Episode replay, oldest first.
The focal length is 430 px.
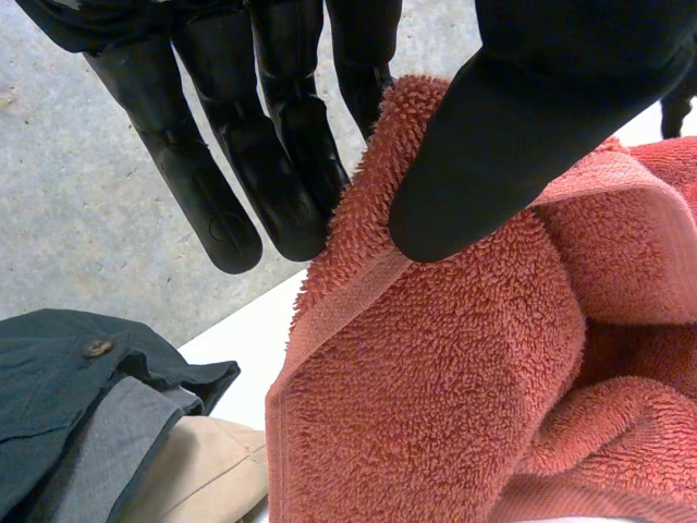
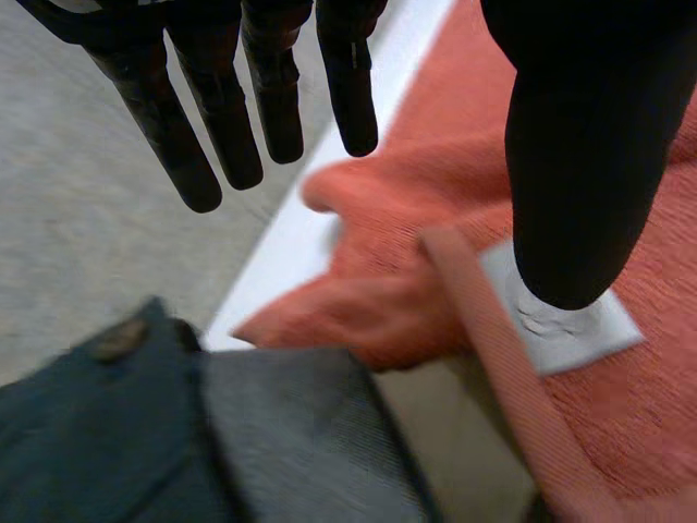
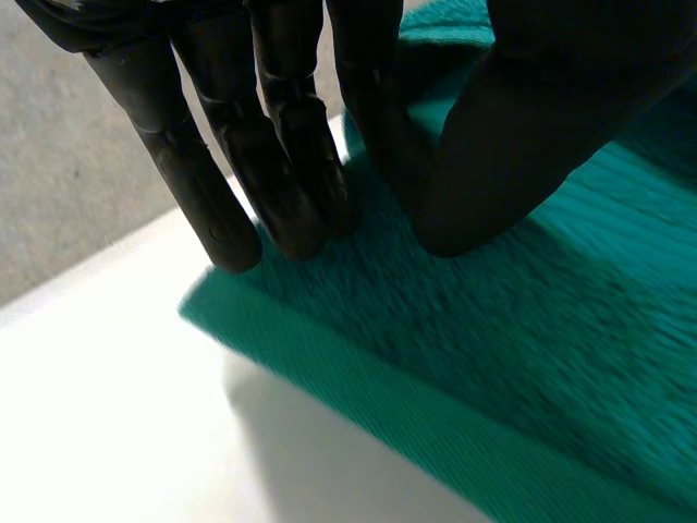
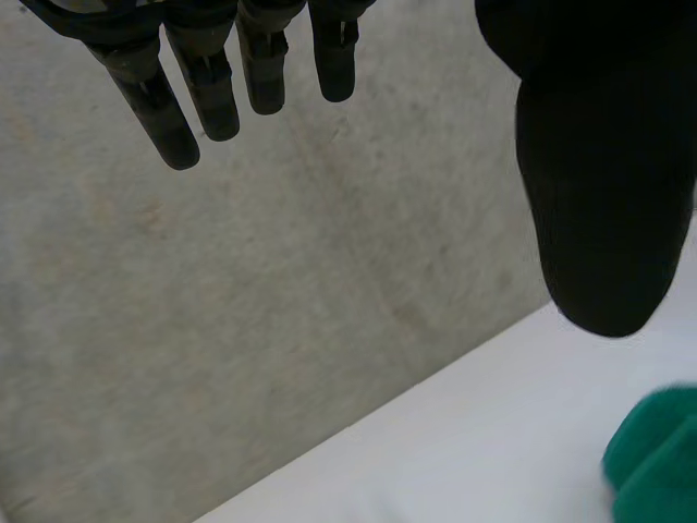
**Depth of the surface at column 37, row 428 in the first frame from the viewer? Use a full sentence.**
The surface at column 37, row 428 in the first frame is at a depth of 8.3 inches.

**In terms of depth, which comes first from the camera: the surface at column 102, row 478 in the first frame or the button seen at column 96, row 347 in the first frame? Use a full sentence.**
In the comparison between the surface at column 102, row 478 in the first frame and the button seen at column 96, row 347 in the first frame, the closer to the camera is the surface at column 102, row 478 in the first frame.

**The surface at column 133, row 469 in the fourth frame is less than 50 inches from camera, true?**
yes

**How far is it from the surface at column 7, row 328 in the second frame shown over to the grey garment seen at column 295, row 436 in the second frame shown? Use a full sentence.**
The straight-line distance between the surface at column 7, row 328 in the second frame shown and the grey garment seen at column 295, row 436 in the second frame shown is 18.8 inches.

